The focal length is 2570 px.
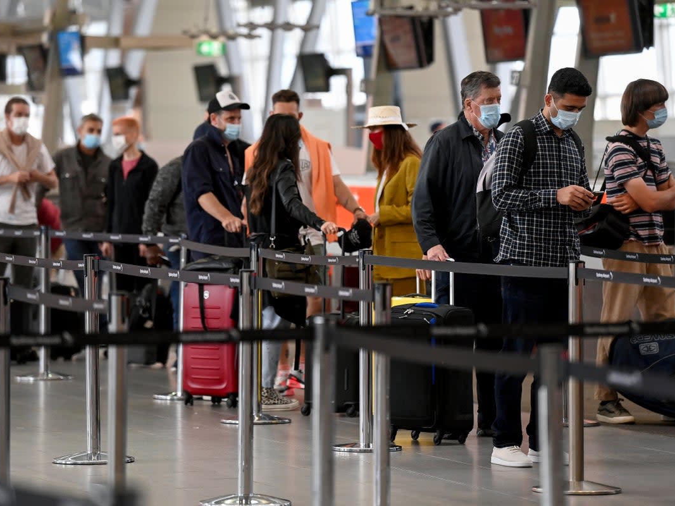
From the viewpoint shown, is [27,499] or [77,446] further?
[77,446]

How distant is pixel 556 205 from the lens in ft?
35.3

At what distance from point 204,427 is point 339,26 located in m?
35.9

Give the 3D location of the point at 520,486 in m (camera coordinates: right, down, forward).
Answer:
(0.73, 0.93, 10.21)

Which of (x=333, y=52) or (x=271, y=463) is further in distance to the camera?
(x=333, y=52)

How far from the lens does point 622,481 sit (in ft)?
34.2

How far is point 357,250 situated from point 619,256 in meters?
1.52

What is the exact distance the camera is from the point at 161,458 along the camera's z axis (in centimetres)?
1151

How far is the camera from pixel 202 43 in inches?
1851

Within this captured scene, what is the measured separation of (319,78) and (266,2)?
14011mm

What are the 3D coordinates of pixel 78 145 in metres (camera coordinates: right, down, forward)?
(-2.08, -0.86, 20.62)

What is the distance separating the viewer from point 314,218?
13679 mm

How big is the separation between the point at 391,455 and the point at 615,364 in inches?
82.2

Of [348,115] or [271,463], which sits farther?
[348,115]

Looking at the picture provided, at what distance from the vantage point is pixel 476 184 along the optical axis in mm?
12307

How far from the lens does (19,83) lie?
5732 cm

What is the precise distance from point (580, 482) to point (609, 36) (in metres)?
13.1

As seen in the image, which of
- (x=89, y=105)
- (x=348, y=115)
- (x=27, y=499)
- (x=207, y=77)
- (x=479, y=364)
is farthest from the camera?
(x=89, y=105)

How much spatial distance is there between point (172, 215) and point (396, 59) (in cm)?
1188

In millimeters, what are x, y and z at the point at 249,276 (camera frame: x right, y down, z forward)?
(-358, 94, 10476)

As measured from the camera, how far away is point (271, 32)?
4662 cm

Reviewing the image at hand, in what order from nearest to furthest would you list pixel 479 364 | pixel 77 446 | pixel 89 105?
pixel 479 364
pixel 77 446
pixel 89 105

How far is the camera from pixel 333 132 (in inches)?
2041
